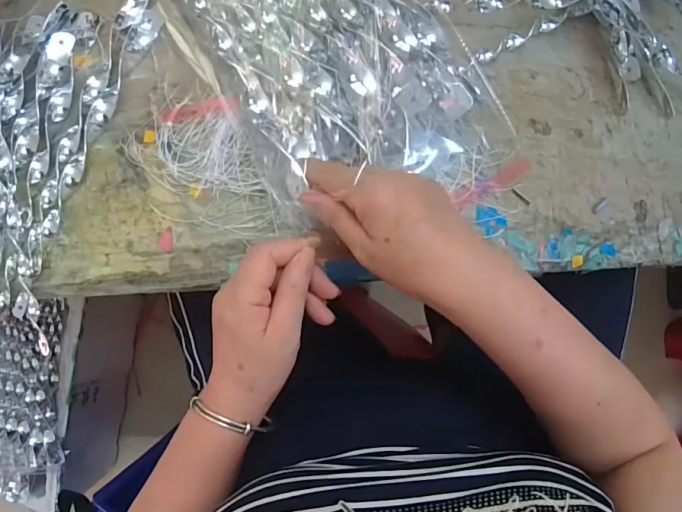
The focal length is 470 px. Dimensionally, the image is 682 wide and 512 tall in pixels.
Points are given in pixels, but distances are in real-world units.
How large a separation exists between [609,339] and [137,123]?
484 millimetres

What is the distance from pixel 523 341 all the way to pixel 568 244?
0.147 meters

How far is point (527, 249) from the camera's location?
1.193 feet

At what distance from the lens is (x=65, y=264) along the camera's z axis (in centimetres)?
34.0

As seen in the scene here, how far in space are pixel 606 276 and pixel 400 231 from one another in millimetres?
285

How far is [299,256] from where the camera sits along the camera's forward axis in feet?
1.004

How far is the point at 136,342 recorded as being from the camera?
95.0 cm

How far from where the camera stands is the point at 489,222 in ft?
1.191

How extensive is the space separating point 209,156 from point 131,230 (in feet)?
0.283

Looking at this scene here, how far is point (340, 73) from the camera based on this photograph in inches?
13.36

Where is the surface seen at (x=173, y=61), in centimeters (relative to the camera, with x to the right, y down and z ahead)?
(-13.5, -17.0, 36.2)

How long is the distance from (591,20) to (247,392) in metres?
0.472

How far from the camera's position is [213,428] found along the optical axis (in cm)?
29.0

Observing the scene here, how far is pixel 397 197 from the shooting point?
274 mm

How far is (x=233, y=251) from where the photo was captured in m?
0.347

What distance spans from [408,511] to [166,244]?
0.261 meters

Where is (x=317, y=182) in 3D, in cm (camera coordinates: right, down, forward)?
(-1.4, -4.7, 30.3)

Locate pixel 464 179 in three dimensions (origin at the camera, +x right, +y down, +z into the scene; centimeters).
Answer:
(10.0, -6.0, 36.3)
